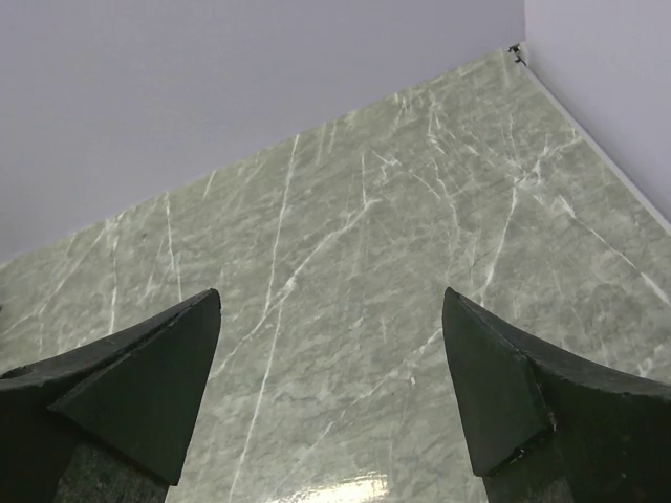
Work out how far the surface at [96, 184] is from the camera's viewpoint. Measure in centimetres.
66.4 centimetres.
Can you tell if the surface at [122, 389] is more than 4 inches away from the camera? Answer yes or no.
No.
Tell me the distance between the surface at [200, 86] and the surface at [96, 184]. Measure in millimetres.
254 millimetres.
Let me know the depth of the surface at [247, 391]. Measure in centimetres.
42.7 centimetres.
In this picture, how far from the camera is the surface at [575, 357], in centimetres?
8.5 centimetres.
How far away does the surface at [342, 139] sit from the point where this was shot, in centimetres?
60.1 centimetres.
